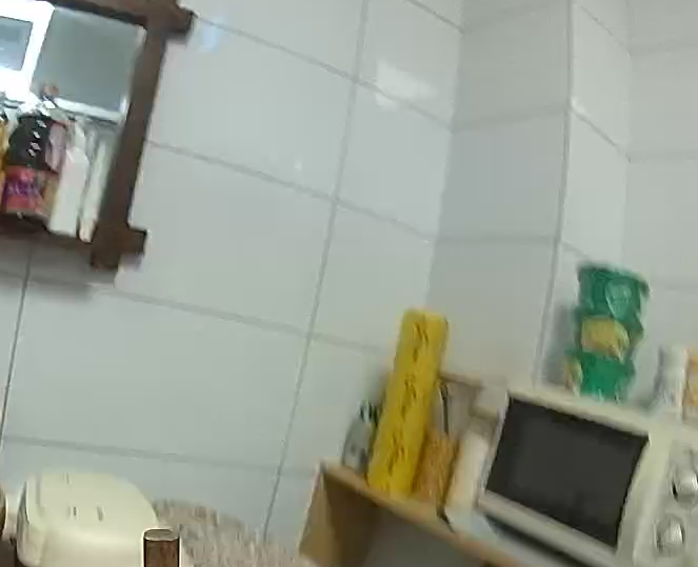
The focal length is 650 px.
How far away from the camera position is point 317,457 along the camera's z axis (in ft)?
4.591

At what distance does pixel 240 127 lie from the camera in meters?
1.293

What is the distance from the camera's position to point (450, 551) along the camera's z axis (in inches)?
49.68

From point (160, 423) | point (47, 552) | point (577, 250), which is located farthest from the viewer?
point (577, 250)

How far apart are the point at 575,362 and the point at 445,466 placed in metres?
0.338

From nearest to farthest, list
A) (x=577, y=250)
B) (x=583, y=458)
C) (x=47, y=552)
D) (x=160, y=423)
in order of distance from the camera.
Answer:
(x=47, y=552) → (x=583, y=458) → (x=160, y=423) → (x=577, y=250)

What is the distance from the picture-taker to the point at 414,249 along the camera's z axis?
1543mm

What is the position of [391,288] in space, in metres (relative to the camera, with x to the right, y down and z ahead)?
(0.098, 0.010, 1.505)

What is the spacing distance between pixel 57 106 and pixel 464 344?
95.0cm

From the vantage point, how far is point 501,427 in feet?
3.795

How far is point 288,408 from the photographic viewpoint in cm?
135.5

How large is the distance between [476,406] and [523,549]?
1.040ft

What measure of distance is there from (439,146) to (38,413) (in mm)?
1116

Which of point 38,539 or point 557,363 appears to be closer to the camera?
point 38,539

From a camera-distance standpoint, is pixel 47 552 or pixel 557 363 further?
pixel 557 363

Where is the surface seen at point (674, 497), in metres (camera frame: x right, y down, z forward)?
(0.494, 0.263, 0.828)

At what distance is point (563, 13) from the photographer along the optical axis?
4.455 feet

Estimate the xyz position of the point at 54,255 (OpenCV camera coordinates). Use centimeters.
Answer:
(-52.0, -6.7, 108.3)

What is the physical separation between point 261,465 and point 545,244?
760 millimetres

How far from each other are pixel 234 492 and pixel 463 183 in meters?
0.895

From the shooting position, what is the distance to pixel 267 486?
4.364ft

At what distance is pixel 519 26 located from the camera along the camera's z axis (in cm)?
146.8

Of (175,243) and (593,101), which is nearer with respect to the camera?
(175,243)
